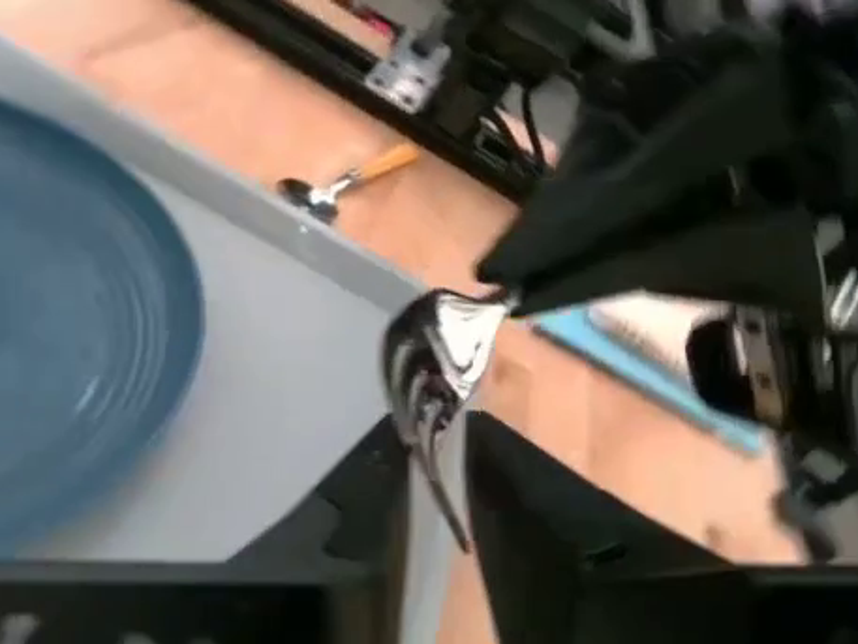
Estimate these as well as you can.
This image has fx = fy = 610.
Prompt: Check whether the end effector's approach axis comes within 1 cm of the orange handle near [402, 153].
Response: no

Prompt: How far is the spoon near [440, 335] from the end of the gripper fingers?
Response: 2.9 cm

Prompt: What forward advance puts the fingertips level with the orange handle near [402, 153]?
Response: 44.2 cm

